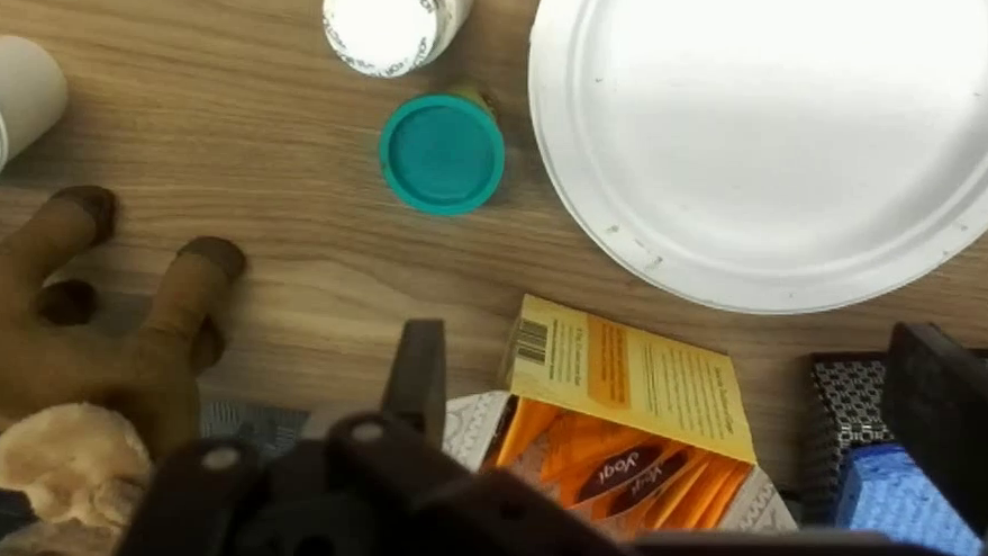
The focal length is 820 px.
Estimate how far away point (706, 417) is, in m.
0.366
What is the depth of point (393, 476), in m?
0.105
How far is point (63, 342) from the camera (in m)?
0.334
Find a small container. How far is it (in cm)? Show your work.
Position in the image: (442, 139)
Opposite edges: (382, 168), (503, 139)
Apparent size = √((503 − 382)² + (168 − 139)²) = 124 px
Physical size ≈ 5.1 cm
Distance = focal length × physical size / apparent size = 820 × 5.1 / 124 = 33.7 cm
